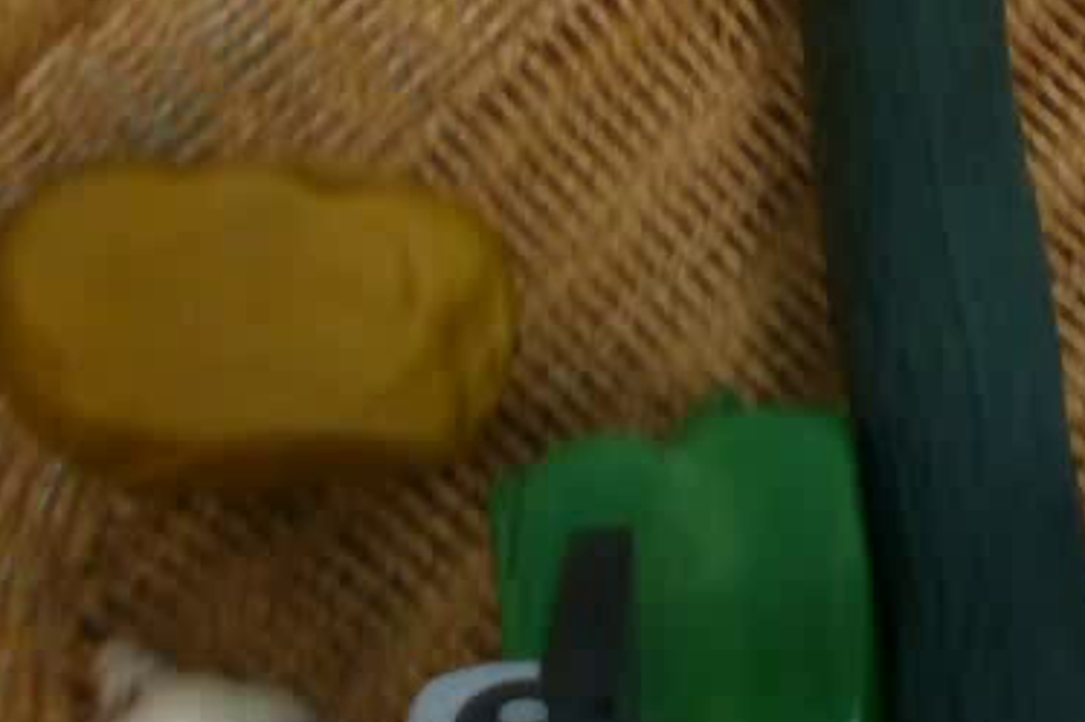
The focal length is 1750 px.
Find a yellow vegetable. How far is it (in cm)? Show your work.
Pixel: (190, 326)
Edge pixels: (248, 166), (248, 482)
Size in the image = 482 - 166 = 316 px
Physical size: about 5.5 cm
Depth = focal length * physical size / size in the image = 1750 * 5.5 / 316 = 30.5 cm
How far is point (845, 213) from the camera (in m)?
0.315
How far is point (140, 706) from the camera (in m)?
0.301
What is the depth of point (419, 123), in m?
0.357
